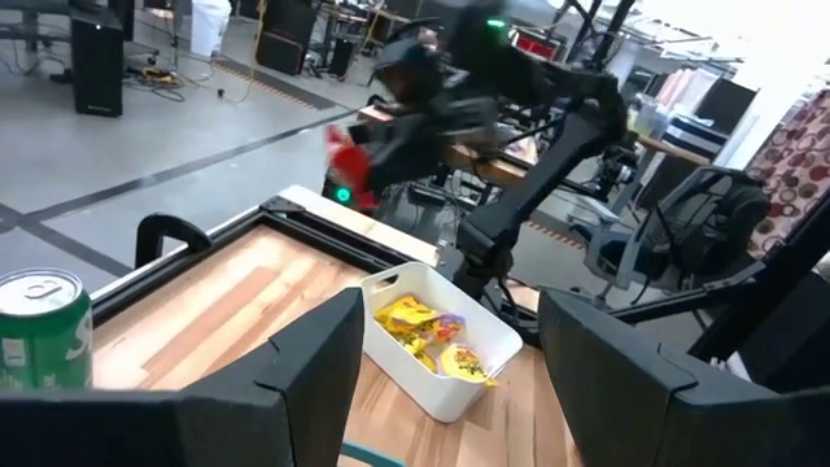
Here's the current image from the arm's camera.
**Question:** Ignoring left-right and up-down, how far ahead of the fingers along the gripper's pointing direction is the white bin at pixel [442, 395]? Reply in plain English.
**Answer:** The along-axis distance from the fingertips to the white bin at pixel [442, 395] works out to 28.1 centimetres.

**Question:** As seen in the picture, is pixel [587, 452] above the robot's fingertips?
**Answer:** No.

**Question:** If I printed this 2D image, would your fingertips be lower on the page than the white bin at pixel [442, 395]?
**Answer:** No.

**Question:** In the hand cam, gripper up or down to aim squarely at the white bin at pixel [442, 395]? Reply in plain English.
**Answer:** In my own camera frame, to point at the white bin at pixel [442, 395] I have to go down.

